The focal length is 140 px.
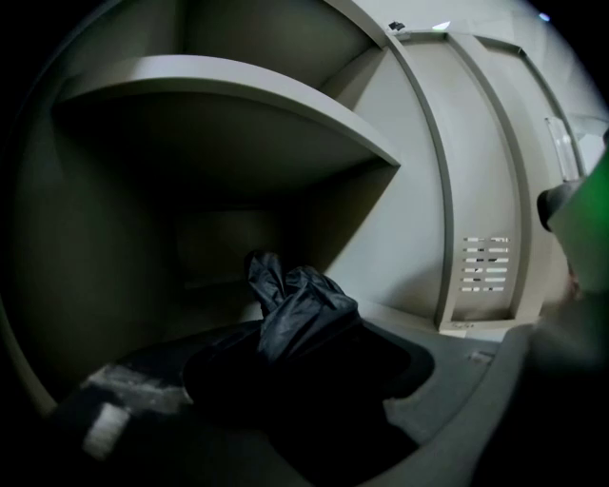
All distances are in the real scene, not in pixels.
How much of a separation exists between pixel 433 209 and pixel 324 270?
0.699 feet

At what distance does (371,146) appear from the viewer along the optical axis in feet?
0.39

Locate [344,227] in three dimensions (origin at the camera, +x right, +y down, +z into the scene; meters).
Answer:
(0.065, -0.030, 0.236)

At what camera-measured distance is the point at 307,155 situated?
0.15 metres

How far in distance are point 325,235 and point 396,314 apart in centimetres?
18.2

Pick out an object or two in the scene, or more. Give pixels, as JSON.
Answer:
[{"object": "flat grey shelf", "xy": [238, 96]}, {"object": "black folded fabric umbrella", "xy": [299, 309]}]

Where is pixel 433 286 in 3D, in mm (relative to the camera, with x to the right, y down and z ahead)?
(140, 46, 125)

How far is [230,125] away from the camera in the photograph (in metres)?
0.09

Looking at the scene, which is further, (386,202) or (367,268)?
(367,268)

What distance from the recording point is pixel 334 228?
0.26 metres

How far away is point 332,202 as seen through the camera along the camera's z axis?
0.26m

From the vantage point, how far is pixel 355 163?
0.17 metres

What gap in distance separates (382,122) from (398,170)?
0.08m

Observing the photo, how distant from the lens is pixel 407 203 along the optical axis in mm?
146

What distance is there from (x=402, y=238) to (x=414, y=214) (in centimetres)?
3.2

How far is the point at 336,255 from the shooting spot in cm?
25.8

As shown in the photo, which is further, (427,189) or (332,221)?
(332,221)

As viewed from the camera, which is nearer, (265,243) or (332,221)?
(332,221)
